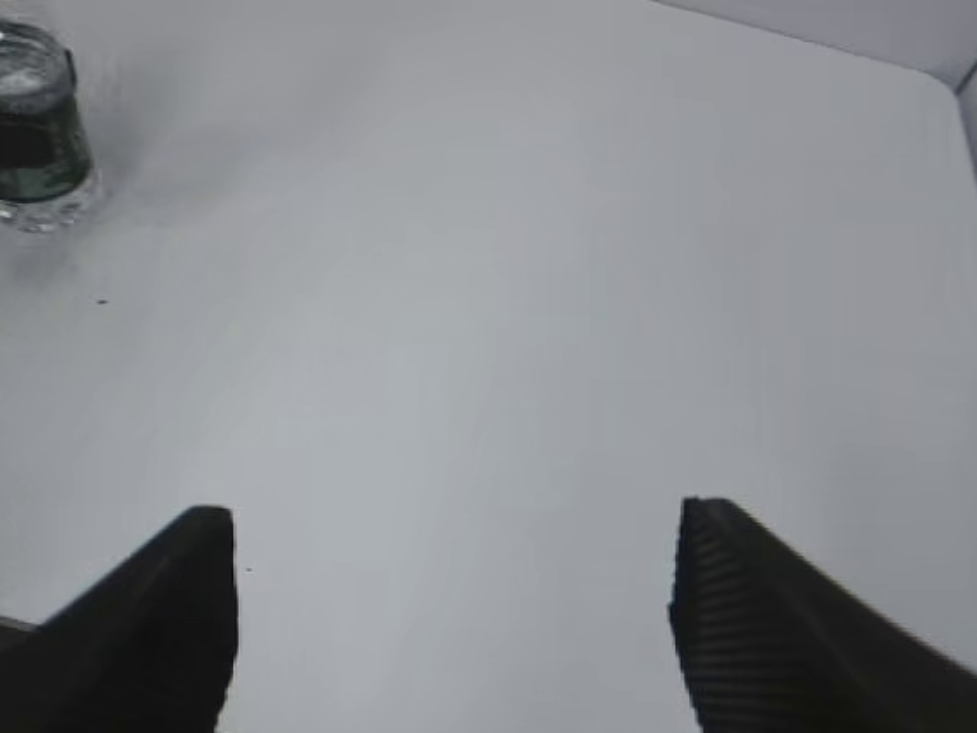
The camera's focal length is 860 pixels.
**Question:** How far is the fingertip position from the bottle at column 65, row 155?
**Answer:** Approx. 394 millimetres

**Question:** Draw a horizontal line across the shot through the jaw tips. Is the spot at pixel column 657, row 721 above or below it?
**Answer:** Below

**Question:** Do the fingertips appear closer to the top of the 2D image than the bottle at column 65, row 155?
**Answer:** No

